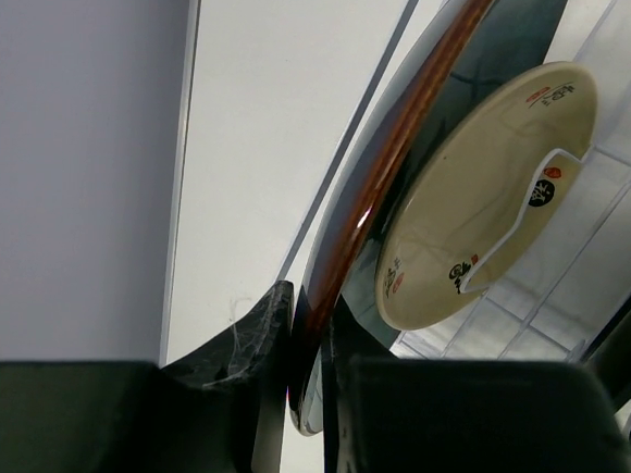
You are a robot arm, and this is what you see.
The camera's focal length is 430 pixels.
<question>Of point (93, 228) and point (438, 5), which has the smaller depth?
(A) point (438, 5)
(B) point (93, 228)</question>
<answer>A</answer>
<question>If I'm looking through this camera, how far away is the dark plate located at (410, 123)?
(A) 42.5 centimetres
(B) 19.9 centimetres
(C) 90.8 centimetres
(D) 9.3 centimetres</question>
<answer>D</answer>
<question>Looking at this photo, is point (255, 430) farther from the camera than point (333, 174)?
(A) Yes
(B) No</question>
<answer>B</answer>
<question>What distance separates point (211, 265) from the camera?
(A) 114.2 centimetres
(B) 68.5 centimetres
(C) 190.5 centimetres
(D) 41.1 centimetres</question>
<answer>D</answer>
